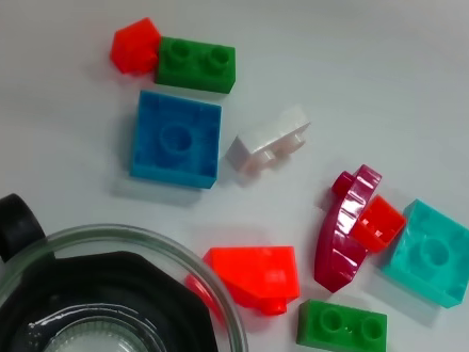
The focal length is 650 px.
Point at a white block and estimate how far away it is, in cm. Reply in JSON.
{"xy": [256, 148], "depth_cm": 24.6}
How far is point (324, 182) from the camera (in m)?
0.267
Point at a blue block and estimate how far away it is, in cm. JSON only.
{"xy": [178, 130], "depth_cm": 24.6}
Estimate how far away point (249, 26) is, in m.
0.282
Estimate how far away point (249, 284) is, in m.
0.230
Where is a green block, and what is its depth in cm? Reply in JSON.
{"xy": [190, 64], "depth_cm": 25.7}
